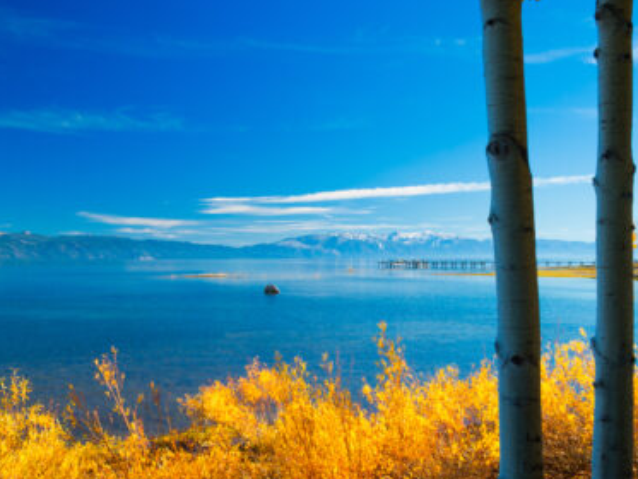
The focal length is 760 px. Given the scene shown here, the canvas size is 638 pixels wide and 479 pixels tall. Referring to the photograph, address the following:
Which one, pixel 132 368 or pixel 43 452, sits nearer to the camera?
pixel 43 452

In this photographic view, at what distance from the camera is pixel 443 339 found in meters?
29.5

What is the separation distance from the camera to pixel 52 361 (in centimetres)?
2589

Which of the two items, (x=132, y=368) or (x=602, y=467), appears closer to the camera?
(x=602, y=467)

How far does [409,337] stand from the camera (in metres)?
30.6

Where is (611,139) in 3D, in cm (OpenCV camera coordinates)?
(108, -37, 271)

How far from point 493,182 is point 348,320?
1506 inches

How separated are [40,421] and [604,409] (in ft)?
18.4

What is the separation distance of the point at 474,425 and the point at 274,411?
13.9 feet

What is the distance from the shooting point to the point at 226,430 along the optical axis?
9.23m

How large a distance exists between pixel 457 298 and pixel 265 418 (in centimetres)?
4996

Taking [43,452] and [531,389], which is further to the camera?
[43,452]

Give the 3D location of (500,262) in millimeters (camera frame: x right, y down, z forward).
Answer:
(569, 67, 2356)

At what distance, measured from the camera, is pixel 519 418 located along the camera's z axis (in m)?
2.39

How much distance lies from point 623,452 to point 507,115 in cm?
138

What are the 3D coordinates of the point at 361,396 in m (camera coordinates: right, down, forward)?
(0.78, 2.72, 13.66)

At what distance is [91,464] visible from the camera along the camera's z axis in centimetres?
697

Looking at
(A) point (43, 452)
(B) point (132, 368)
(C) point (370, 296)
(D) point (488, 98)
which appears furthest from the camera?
(C) point (370, 296)

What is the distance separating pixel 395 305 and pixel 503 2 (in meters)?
50.9

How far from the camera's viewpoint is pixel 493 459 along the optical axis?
8119 mm

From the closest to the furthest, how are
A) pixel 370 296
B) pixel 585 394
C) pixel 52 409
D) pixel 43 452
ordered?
pixel 43 452, pixel 585 394, pixel 52 409, pixel 370 296

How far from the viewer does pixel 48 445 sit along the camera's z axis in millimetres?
6292

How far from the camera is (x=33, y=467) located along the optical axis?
19.2ft
